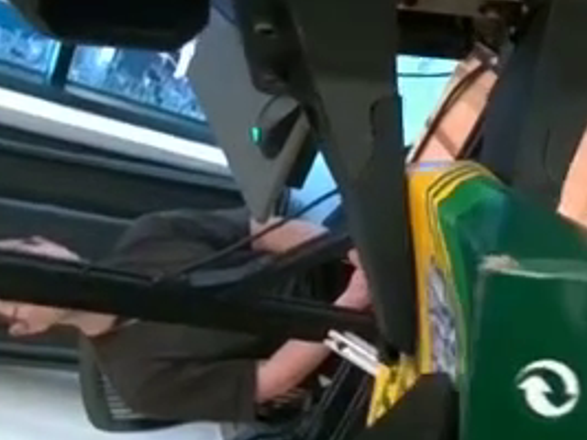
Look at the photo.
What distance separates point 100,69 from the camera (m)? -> 3.662 meters
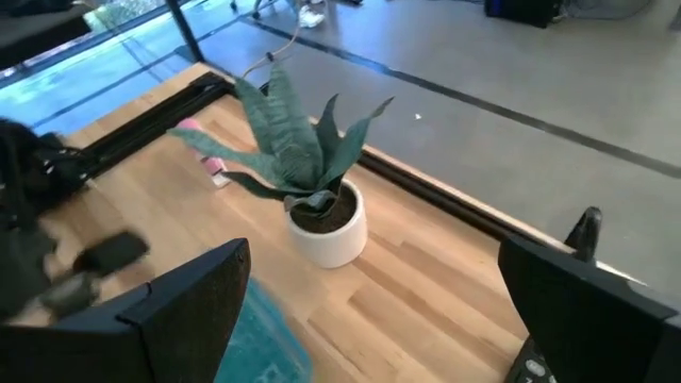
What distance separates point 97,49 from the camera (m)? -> 3.500 meters
